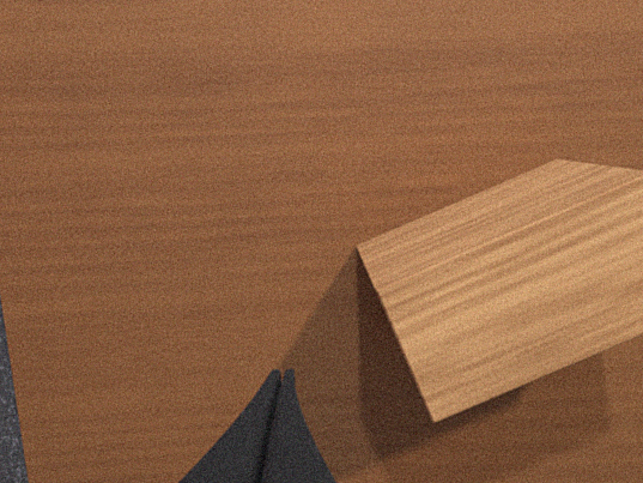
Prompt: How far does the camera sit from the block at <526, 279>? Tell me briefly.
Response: Close to 0.212 meters.

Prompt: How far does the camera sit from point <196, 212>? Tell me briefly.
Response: Close to 0.284 meters.

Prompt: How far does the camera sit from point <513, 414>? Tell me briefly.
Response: Close to 0.313 meters.

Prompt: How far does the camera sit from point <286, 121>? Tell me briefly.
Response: Close to 0.276 meters.

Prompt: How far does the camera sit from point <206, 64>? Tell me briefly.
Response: Close to 0.269 meters.

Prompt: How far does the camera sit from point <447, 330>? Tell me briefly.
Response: Close to 0.215 meters.

